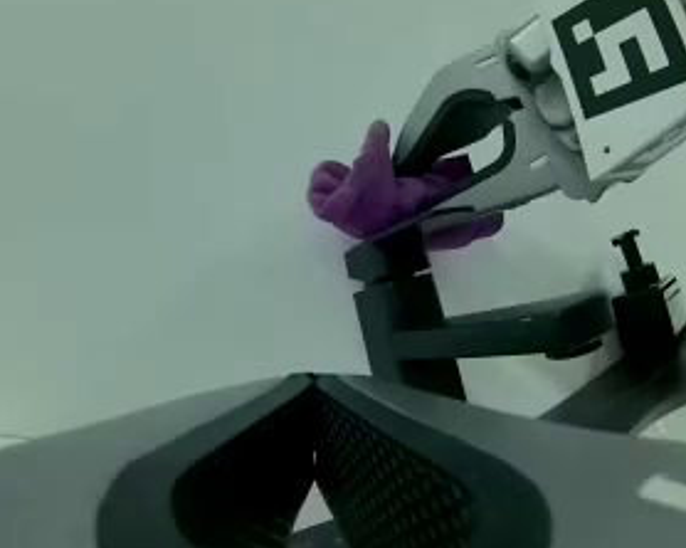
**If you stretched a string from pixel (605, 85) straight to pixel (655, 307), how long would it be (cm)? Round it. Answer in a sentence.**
The Euclidean distance from pixel (605, 85) to pixel (655, 307) measures 35 cm.

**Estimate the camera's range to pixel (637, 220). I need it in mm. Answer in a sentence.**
The depth of pixel (637, 220) is 483 mm.

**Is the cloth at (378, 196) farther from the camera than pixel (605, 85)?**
Yes

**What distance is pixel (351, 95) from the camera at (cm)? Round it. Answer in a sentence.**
The camera sees pixel (351, 95) at a depth of 33 cm.

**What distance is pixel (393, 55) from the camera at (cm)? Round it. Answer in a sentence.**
Seen from the camera, pixel (393, 55) lies at a depth of 36 cm.

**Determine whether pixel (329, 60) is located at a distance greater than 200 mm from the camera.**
Yes

